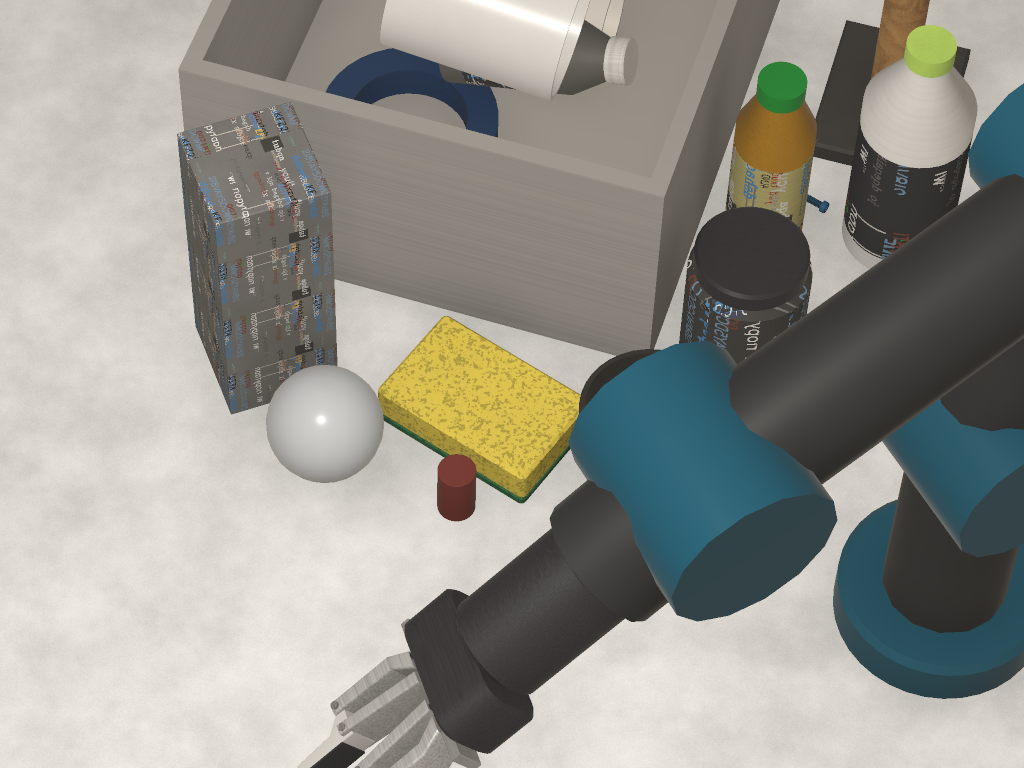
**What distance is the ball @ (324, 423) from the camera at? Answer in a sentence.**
Judging by eye, the ball @ (324, 423) is 6.6 ft from the camera.

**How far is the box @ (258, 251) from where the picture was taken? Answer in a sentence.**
The camera is separated from the box @ (258, 251) by 6.4 ft.

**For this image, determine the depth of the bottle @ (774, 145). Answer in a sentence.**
The scene depth at the bottle @ (774, 145) is 6.8 ft.

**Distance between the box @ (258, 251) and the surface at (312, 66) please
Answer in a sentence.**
The surface at (312, 66) lies at a distance from the box @ (258, 251) of about 1.0 ft.

